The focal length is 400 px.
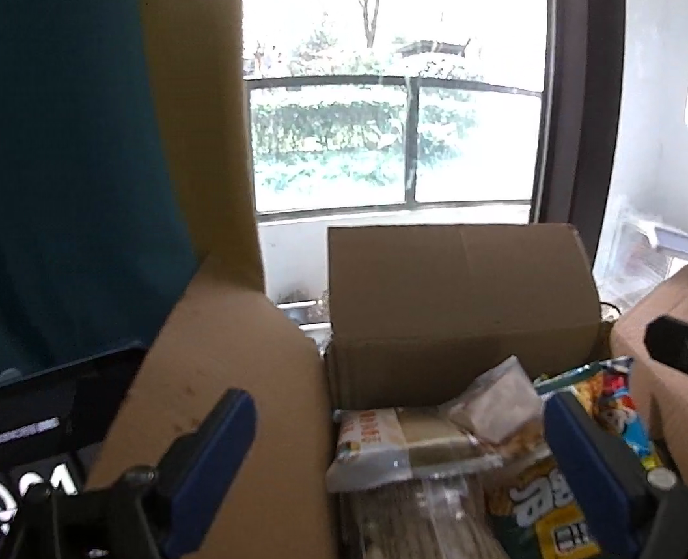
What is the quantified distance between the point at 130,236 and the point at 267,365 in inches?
4.42

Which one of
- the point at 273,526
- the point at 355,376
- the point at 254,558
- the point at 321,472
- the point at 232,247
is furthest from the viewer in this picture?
the point at 355,376

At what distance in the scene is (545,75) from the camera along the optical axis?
36.2cm

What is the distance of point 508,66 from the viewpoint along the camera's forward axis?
5.396ft

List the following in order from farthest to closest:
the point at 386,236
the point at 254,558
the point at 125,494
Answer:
the point at 386,236, the point at 254,558, the point at 125,494

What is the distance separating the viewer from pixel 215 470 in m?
0.09

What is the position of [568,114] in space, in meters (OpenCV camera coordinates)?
(0.230, -0.178, 0.346)

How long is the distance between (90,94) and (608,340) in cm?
44.2

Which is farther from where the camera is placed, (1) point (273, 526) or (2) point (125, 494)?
(1) point (273, 526)

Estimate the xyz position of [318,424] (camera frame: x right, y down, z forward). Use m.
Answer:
(-0.018, 0.092, 0.244)

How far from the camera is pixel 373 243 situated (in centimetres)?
36.7

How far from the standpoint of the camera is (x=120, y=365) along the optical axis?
24.6cm

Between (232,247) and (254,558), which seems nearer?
(254,558)

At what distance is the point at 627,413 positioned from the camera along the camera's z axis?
0.23 m

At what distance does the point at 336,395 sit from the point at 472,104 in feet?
5.95

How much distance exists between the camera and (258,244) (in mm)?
272

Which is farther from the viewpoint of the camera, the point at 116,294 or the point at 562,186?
the point at 562,186

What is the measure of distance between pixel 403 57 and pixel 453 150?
0.54 metres

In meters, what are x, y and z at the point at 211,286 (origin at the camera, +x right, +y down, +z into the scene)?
(-0.083, 0.004, 0.241)

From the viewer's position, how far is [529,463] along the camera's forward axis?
219 millimetres

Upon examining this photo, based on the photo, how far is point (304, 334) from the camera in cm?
30.6

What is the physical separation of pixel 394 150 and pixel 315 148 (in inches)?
14.64

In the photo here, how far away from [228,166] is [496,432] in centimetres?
24.0
